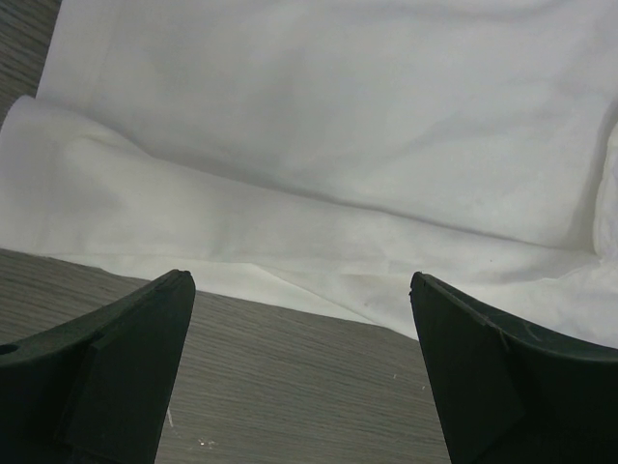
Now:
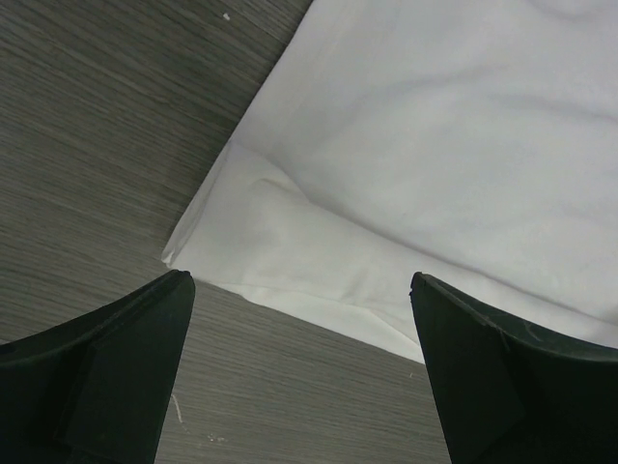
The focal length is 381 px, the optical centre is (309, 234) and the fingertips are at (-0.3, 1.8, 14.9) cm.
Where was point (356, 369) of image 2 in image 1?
[341, 371]
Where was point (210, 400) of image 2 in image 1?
[200, 404]
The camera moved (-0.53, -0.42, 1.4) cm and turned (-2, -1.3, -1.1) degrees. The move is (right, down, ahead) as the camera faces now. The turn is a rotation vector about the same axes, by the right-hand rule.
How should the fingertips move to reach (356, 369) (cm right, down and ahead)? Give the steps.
In image 1: (341, 371)
Lens distortion: small
With the camera's turn undone = (341, 371) rotated by (2, 1.3, 1.1) degrees = (347, 357)
Disparity in y = 357 − 369 = -12 px
Pixels from centre = 357 − 234 = 123 px
Depth = (focal length × move down − pixels from centre × move ahead) / disparity = (381 × (-0.42) − 123 × 1.4) / (-12) = (-160.02 − 172.2) / (-12) = -332.22 / (-12) = 27.7 cm
Right of the camera = (x − centre x) × depth / focal length = (356 − 309) × 27.7 / 381 = 3.4 cm
Down from the camera = (y − centre y) × depth / focal length = (369 − 234) × 27.7 / 381 = 9.8 cm
From the fingertips = (right, down, depth) − fingertips = (3.4, 9.8, 27.7) − (-0.3, 1.8, 14.9) = (3.7, 8.0, 12.8) cm
Between the fingers? no
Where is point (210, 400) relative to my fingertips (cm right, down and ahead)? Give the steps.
In image 1: (200, 404)
Lens distortion: small
With the camera's turn undone = (200, 404) rotated by (2, 1.3, 1.1) degrees = (208, 385)
Disparity in y = 385 − 400 = -15 px
Pixels from centre = 385 − 234 = 151 px
Depth = (focal length × move down − pixels from centre × move ahead) / disparity = (381 × (-0.42) − 151 × 1.4) / (-15) = (-160.02 − 211.4) / (-15) = -371.42 / (-15) = 24.8 cm
Right of the camera ≈ -6.5 cm
Down from the camera ≈ 10.9 cm
From the fingertips = (right, down, depth) − fingertips = (-6.5, 10.9, 24.8) − (-0.3, 1.8, 14.9) = (-6.2, 9.1, 9.9) cm
Between the fingers? no
